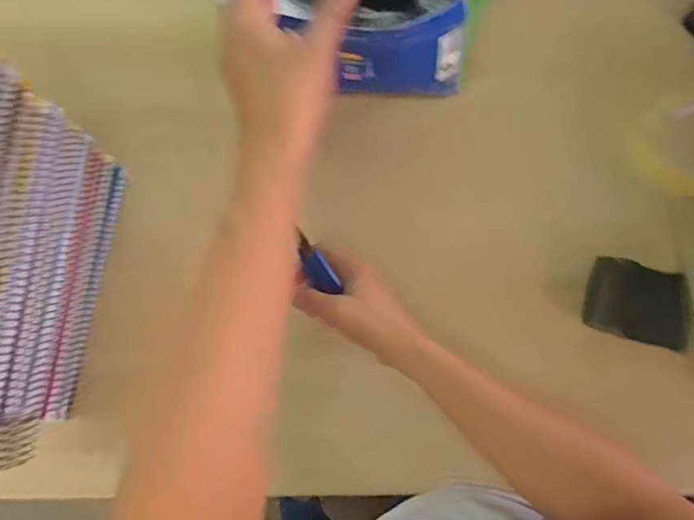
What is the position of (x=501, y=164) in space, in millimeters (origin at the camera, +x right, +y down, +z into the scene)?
(186, -114, 642)

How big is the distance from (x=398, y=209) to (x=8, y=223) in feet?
1.562

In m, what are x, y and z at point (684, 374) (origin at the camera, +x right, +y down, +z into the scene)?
(0.322, 0.108, 0.510)

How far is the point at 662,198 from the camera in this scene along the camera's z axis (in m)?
0.516

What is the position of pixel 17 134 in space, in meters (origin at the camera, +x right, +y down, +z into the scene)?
(-0.243, -0.094, 0.423)

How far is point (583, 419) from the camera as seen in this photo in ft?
1.885

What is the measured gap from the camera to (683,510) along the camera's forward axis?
0.350m

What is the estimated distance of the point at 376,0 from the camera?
1.742 ft

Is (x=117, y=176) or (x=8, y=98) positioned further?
(x=117, y=176)

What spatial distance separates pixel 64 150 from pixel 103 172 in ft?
0.210

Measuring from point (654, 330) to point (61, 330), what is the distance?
54.0cm

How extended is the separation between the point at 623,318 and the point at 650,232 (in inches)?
3.66

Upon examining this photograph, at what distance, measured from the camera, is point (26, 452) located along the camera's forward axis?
48.1 cm

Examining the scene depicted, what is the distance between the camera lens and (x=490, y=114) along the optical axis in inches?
25.27

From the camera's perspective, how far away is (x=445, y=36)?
1.565 feet

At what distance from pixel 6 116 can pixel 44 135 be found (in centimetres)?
5.7

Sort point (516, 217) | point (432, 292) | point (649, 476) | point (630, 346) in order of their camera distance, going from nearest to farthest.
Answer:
1. point (649, 476)
2. point (630, 346)
3. point (516, 217)
4. point (432, 292)

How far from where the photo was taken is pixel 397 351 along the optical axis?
431mm

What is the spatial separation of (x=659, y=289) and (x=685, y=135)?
20.4 centimetres

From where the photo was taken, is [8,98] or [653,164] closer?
[8,98]

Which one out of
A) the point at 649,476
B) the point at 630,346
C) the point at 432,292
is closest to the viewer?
the point at 649,476

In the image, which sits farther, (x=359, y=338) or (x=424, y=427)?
(x=424, y=427)

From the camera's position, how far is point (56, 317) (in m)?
0.500
